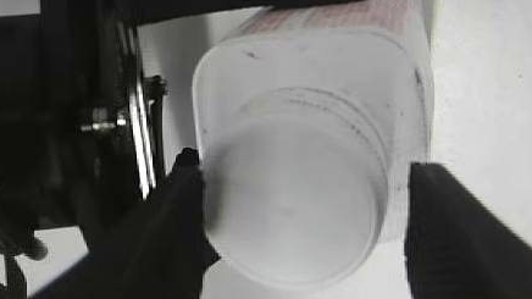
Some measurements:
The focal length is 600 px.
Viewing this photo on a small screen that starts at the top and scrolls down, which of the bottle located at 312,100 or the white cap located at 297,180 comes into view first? The bottle.
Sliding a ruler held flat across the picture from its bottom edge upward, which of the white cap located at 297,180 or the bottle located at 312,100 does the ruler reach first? The white cap.
